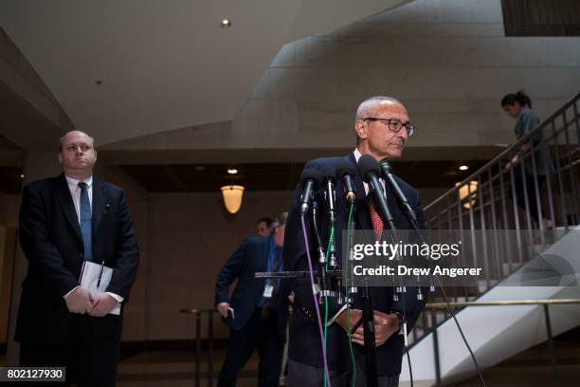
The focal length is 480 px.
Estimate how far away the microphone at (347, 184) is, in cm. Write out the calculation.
Edges: (343, 159), (347, 202)
Physical span parallel to the image plane ≈ 11.1 cm
Span in pixels = sqrt((347 - 343)^2 + (202 - 159)^2) = 43 px
Depth = focal length * physical span / span in pixels = 480 * 11.1 / 43 = 123.9 cm
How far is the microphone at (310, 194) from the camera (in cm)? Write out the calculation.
Edges: (309, 168), (306, 214)
Physical span parallel to the image plane ≈ 11.8 cm
Span in pixels = sqrt((309 - 306)^2 + (214 - 168)^2) = 46 px
Depth = focal length * physical span / span in pixels = 480 * 11.8 / 46 = 123.1 cm
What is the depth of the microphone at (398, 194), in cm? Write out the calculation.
Edges: (382, 162), (416, 228)
Physical span parallel to the image plane ≈ 18.5 cm
Span in pixels = sqrt((416 - 382)^2 + (228 - 162)^2) = 74 px
Depth = focal length * physical span / span in pixels = 480 * 18.5 / 74 = 120.0 cm
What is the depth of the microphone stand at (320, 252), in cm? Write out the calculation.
Edges: (314, 200), (324, 301)
Physical span parallel to the image plane ≈ 24.1 cm
Span in pixels = sqrt((324 - 314)^2 + (301 - 200)^2) = 101 px
Depth = focal length * physical span / span in pixels = 480 * 24.1 / 101 = 114.5 cm
